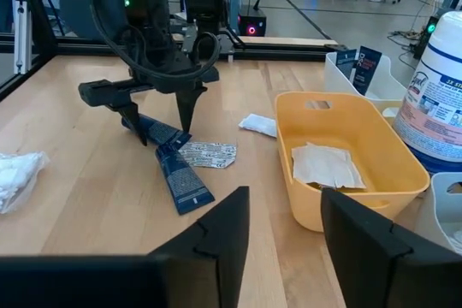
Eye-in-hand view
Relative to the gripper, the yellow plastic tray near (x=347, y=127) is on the right.
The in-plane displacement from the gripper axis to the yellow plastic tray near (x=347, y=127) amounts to 122 mm to the right and 61 mm down.
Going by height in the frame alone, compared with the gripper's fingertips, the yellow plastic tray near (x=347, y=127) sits higher.
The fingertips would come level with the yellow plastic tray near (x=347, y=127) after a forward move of 325 mm.
